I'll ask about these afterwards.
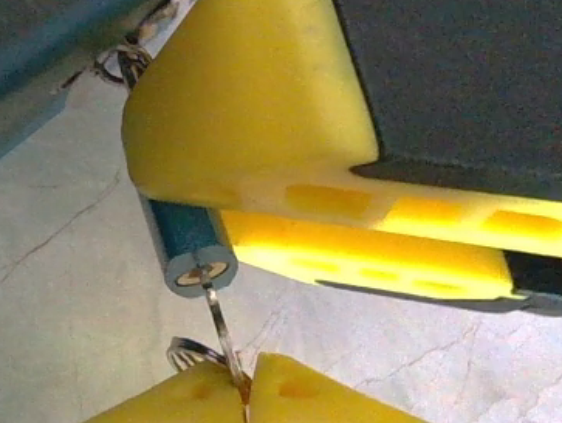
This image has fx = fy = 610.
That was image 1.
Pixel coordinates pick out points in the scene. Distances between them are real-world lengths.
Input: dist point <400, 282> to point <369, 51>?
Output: 58 millimeters
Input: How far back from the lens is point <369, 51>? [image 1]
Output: 61 millimeters
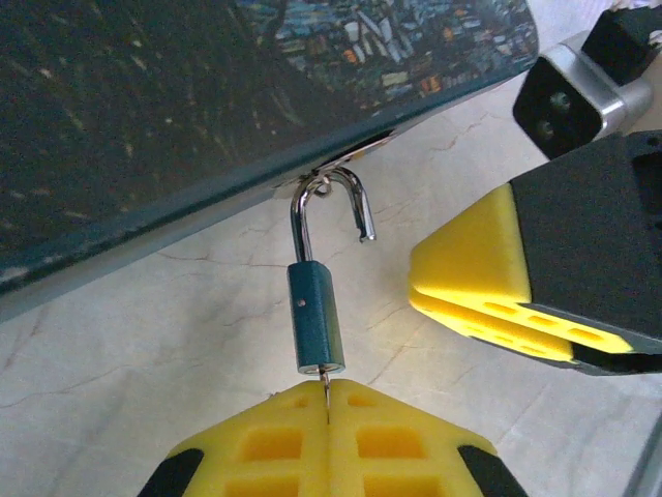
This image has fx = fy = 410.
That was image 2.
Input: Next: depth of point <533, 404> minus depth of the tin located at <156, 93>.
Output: 152 millimeters
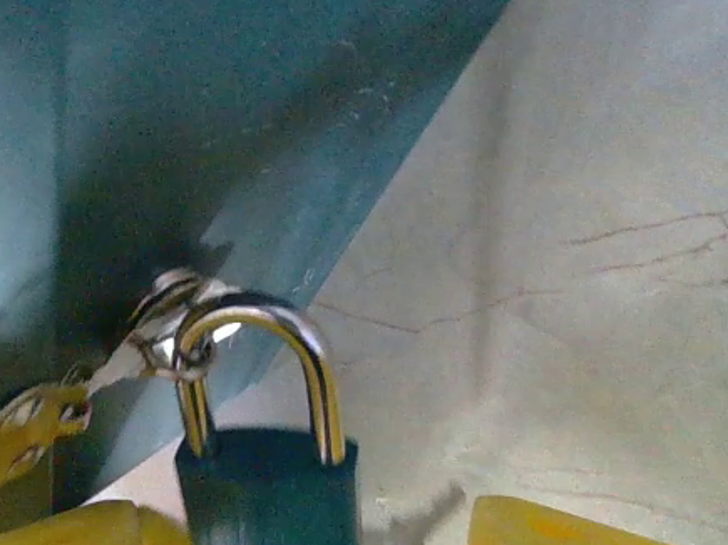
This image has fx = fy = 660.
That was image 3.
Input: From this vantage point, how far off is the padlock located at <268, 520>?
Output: 84 millimeters
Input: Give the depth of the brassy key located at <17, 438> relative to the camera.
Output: 70 millimeters
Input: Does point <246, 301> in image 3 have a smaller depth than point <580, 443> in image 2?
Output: yes
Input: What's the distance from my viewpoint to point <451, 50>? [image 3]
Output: 82 millimeters
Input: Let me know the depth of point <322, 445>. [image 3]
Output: 84 millimeters
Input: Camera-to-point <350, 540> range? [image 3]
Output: 88 millimeters
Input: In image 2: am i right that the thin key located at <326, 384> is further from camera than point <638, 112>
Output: no
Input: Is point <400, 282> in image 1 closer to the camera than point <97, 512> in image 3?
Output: no
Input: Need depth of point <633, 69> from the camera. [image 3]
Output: 75 millimeters
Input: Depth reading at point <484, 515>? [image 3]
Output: 87 millimeters
